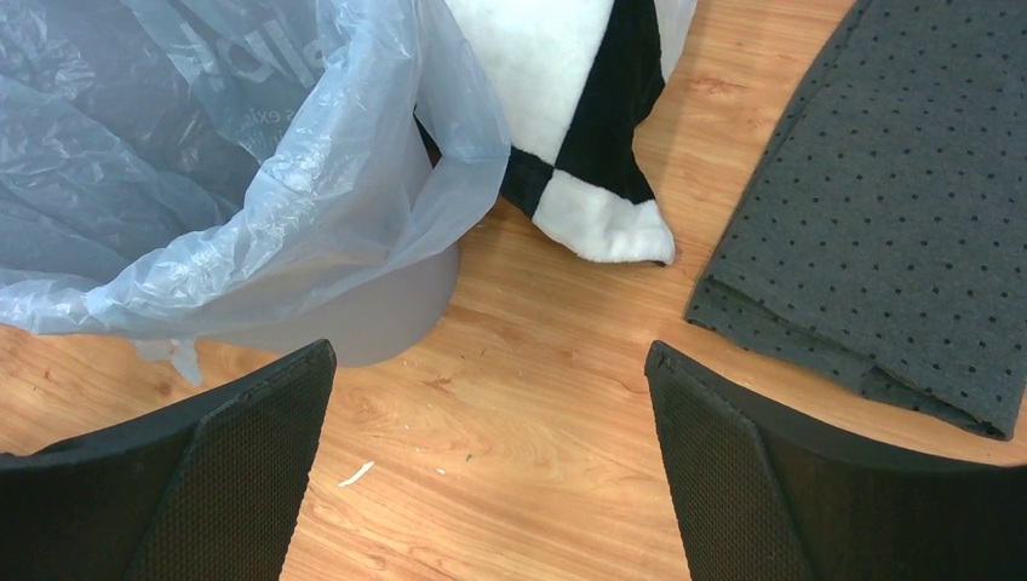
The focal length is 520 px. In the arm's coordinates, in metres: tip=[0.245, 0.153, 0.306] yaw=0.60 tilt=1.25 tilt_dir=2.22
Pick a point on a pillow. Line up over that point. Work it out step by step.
Pillow: pixel (575, 55)
Spot straight below the gripper: (554, 445)
Offset right in the image: about 0.033 m
Offset up in the image: about 0.241 m
Image right, in the arm's axes = (cos(yaw), sin(yaw)) = (cos(0.60), sin(0.60)) = (0.825, 0.565)
Image up, in the arm's axes = (-sin(yaw), cos(yaw)) = (-0.565, 0.825)
Move = offset right * image right + offset up * image up = 0.033 * (0.825, 0.565) + 0.241 * (-0.565, 0.825) = (-0.109, 0.217) m
New position = tip + move = (0.245, 0.153) + (-0.109, 0.217) = (0.136, 0.370) m
Length of the move = sqrt((-0.109)^2 + 0.217^2) = 0.243 m
Lined up to begin with (within 0.02 m)? 0.243 >= 0.02, so no
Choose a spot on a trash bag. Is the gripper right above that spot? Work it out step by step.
Trash bag: pixel (212, 200)
Spot straight below the gripper: (554, 445)
Offset right in the image: about -0.244 m
Offset up in the image: about 0.168 m
Image right, in the arm's axes = (cos(yaw), sin(yaw)) = (cos(0.60), sin(0.60)) = (0.825, 0.565)
Image up, in the arm's axes = (-sin(yaw), cos(yaw)) = (-0.565, 0.825)
Move = offset right * image right + offset up * image up = -0.244 * (0.825, 0.565) + 0.168 * (-0.565, 0.825) = (-0.296, 0.001) m
New position = tip + move = (0.245, 0.153) + (-0.296, 0.001) = (-0.051, 0.154) m
Length of the move = sqrt((-0.296)^2 + 0.001^2) = 0.296 m
Lined up (within 0.02 m)? 0.296 >= 0.02, so no
